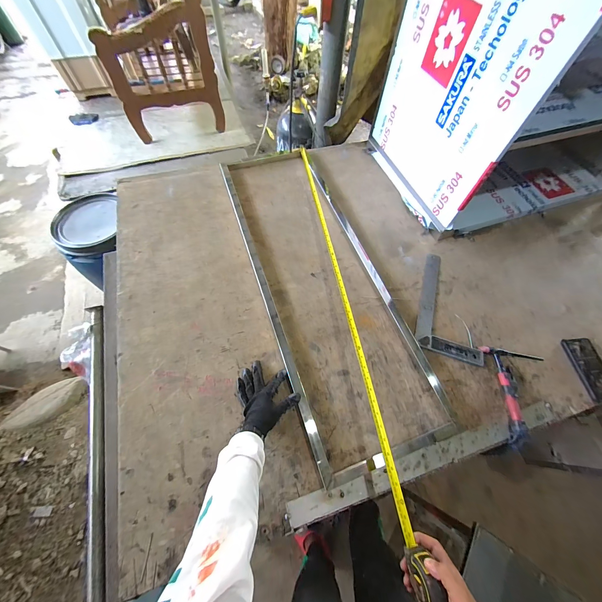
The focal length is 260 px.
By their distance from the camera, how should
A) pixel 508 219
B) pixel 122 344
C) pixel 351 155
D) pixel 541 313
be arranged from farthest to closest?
pixel 351 155
pixel 508 219
pixel 541 313
pixel 122 344

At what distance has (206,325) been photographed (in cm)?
74.2

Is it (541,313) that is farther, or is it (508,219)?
(508,219)

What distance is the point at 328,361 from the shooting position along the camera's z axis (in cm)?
71.1

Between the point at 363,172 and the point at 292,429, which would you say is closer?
the point at 292,429

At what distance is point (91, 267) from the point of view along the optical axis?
4.659 ft

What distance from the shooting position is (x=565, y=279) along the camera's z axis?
0.88 meters

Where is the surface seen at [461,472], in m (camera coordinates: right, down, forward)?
(0.771, 0.824, 1.239)

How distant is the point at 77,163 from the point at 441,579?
2.50 meters

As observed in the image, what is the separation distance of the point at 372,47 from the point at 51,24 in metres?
2.24

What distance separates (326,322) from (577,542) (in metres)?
1.70

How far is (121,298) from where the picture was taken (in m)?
0.76

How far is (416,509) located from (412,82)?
61.30 inches

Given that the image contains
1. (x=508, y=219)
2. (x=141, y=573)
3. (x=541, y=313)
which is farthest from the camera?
(x=508, y=219)

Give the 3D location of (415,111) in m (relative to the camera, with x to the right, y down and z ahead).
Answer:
(0.374, -0.620, 0.842)

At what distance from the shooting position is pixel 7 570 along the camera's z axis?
1.08 m

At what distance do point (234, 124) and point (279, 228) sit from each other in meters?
1.68

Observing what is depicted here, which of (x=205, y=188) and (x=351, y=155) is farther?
(x=351, y=155)

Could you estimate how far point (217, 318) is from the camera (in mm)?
753

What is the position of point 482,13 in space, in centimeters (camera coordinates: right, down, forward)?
(40.9, -64.7, 57.8)

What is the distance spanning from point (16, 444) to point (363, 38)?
96.37 inches

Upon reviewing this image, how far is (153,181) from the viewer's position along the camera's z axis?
3.298 feet

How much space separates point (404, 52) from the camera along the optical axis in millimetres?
812
